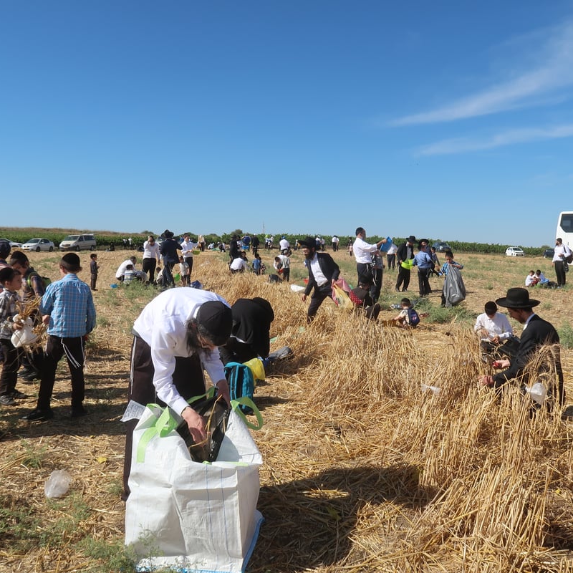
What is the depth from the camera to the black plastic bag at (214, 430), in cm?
263.3
